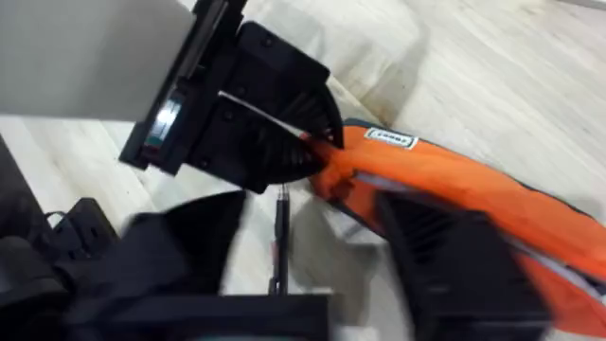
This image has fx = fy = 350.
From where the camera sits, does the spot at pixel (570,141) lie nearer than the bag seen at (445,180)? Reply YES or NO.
NO
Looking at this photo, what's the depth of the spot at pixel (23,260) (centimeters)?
27.3 centimeters
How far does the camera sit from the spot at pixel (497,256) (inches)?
4.7 inches
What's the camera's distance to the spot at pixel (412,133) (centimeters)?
29.9 centimeters
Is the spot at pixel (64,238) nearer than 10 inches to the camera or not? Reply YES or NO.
NO
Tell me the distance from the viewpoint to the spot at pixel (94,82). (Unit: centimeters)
11.5 centimeters
